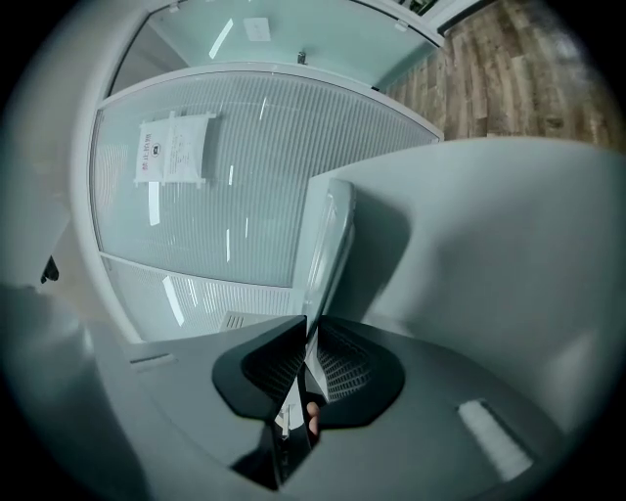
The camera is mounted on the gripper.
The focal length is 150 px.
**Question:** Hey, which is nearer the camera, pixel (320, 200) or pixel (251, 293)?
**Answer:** pixel (320, 200)

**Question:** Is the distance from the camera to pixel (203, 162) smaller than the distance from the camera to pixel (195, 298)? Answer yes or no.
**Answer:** yes

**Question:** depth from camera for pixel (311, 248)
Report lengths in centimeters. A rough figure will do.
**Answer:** 40 centimetres

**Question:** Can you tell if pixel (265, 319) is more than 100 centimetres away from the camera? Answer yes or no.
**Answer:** no

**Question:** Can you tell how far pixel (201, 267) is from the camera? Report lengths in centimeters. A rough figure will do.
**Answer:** 70 centimetres

